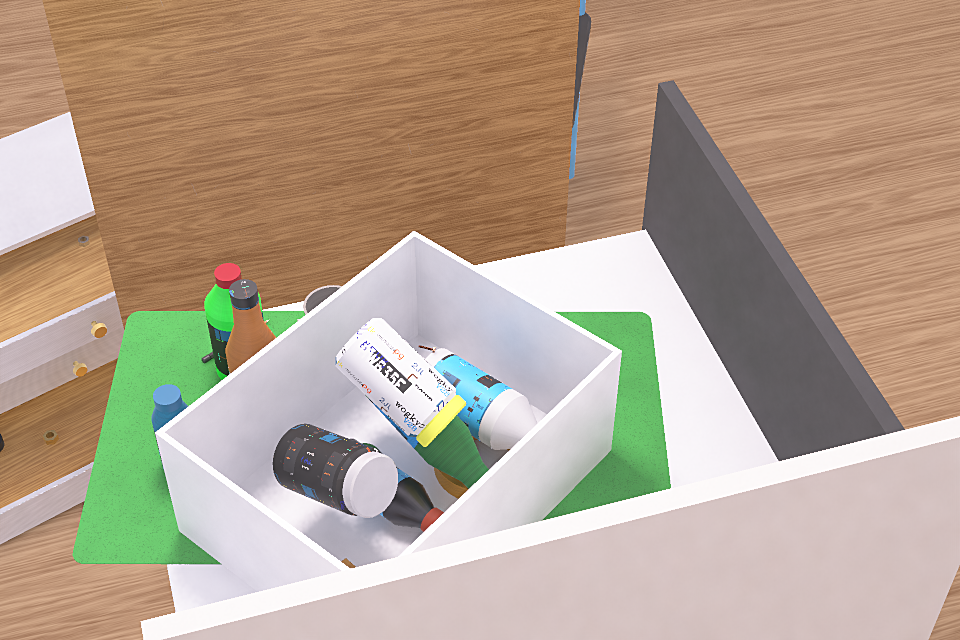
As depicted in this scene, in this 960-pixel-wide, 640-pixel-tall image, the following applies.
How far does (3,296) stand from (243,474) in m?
1.173

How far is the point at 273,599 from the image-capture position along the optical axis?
1087 mm

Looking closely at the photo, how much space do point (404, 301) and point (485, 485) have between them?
14.44 inches

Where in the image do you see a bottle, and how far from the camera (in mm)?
(485, 402), 1618 mm

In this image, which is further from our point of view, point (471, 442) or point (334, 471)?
point (471, 442)

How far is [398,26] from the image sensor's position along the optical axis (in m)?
2.017

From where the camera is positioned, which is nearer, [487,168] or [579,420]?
[579,420]

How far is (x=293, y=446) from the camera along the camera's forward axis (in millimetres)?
1529

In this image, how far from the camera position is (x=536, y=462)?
1527 mm

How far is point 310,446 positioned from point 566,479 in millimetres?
296

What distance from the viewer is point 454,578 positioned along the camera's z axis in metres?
1.122

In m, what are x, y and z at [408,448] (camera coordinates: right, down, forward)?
(-0.083, 0.149, 1.688)

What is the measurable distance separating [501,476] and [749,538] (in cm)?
32.9

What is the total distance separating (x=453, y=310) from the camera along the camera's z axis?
5.678ft

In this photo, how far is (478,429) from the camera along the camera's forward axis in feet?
5.322

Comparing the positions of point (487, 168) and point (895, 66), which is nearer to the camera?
point (487, 168)

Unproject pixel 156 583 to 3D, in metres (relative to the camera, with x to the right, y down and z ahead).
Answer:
(-0.593, 0.483, 2.662)

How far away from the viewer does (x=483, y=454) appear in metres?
1.682
